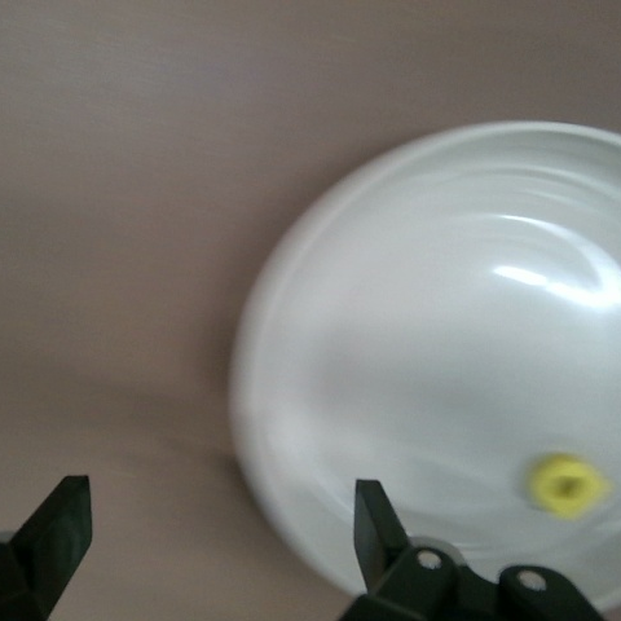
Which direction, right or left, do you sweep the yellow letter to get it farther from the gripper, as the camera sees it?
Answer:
right
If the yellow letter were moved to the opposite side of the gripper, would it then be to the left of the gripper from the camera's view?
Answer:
yes
